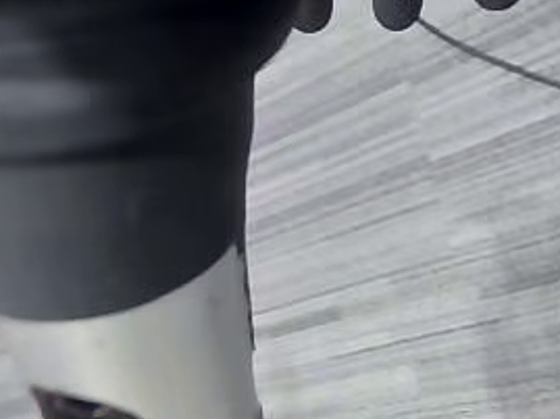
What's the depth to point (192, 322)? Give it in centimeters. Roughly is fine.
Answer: 6 centimeters from the camera.
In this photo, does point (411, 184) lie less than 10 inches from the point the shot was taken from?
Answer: No.
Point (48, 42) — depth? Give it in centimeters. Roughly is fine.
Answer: 5 centimeters, roughly.
